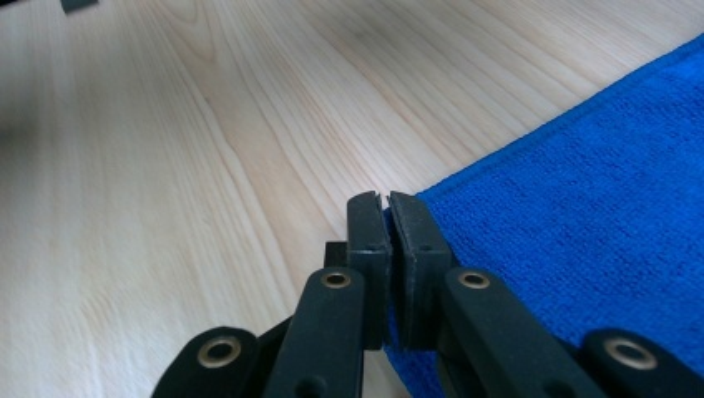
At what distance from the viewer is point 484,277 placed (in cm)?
7.1

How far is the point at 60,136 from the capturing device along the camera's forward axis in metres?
0.166

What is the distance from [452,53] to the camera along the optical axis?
0.547 ft

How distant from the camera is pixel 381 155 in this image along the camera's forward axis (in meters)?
0.141

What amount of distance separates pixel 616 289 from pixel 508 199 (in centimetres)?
3.4

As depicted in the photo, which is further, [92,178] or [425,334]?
[92,178]

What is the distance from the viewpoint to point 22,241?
13.8 centimetres

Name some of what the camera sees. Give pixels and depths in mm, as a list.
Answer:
- cloth (598, 206): 99 mm

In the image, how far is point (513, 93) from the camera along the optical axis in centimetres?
15.0

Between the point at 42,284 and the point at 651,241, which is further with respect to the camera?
the point at 42,284

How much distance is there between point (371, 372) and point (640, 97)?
13.3cm

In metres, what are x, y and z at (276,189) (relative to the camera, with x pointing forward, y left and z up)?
(0.137, 0.028, 0.003)

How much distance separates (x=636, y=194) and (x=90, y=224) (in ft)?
0.605

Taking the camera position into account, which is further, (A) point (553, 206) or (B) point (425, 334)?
(A) point (553, 206)

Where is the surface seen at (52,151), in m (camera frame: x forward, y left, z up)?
(0.161, 0.135, 0.021)

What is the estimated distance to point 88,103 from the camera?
0.176 meters

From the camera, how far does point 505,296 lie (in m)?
0.065

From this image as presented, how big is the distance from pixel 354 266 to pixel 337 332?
0.070 feet
